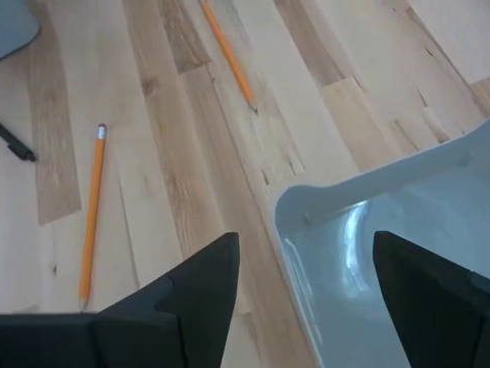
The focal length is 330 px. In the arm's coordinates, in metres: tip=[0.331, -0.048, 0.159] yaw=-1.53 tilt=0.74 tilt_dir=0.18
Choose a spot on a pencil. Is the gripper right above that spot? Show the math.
Pencil: at (100, 144)
Going straight down, the gripper lands at: (315, 287)
Gap right in the image ≈ -0.216 m
Gap up in the image ≈ 0.144 m
Image right, in the arm's axes = (cos(yaw), sin(yaw)) = (cos(-1.53), sin(-1.53)) = (0.041, -0.999)
Image up, in the arm's axes = (-sin(yaw), cos(yaw)) = (0.999, 0.041)
Move = gap right · image right + gap up · image up = -0.216 · (0.041, -0.999) + 0.144 · (0.999, 0.041) = (0.135, 0.222) m
New position = tip + move = (0.331, -0.048) + (0.135, 0.222) = (0.466, 0.174) m
Distance to move = √(0.135² + 0.222²) = 0.260 m
Lined up (within 0.02 m)? 0.260 ≥ 0.02, so no
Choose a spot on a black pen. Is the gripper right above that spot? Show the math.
Black pen: at (20, 149)
Going straight down, the gripper lands at: (315, 287)
Gap right in the image ≈ -0.309 m
Gap up in the image ≈ 0.143 m
Image right, in the arm's axes = (cos(yaw), sin(yaw)) = (cos(-1.53), sin(-1.53)) = (0.041, -0.999)
Image up, in the arm's axes = (-sin(yaw), cos(yaw)) = (0.999, 0.041)
Move = gap right · image right + gap up · image up = -0.309 · (0.041, -0.999) + 0.143 · (0.999, 0.041) = (0.130, 0.315) m
New position = tip + move = (0.331, -0.048) + (0.130, 0.315) = (0.461, 0.267) m
Distance to move = √(0.130² + 0.315²) = 0.341 m
Lined up (within 0.02 m)? 0.341 ≥ 0.02, so no
